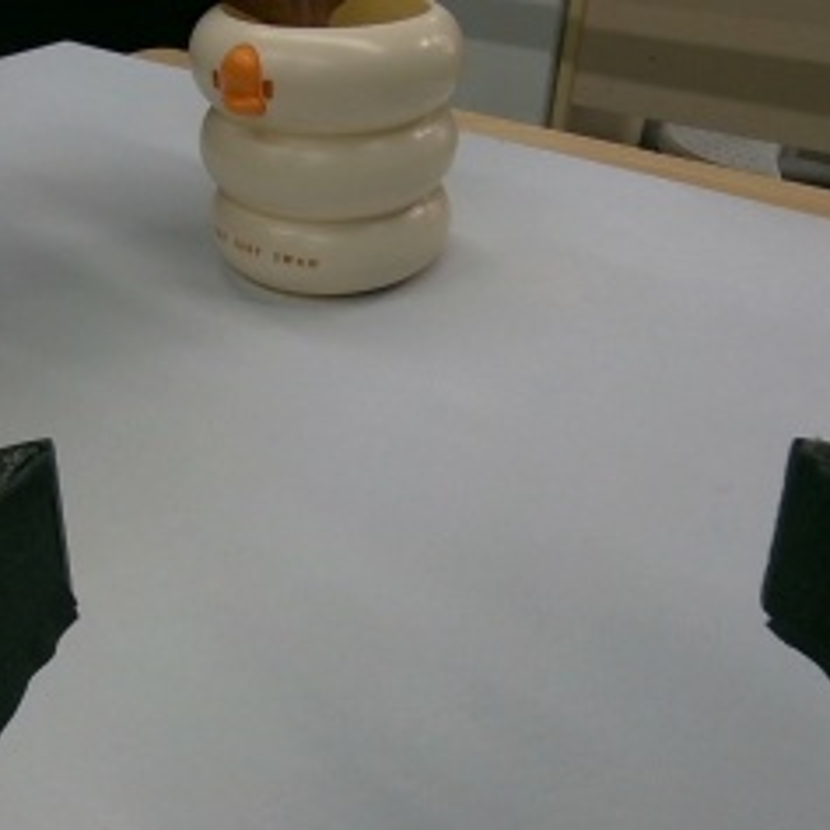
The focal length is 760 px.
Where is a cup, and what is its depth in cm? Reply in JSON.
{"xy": [327, 148], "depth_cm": 27.0}
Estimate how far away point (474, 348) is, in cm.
28.4
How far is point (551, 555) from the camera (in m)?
0.21
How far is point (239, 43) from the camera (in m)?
0.26
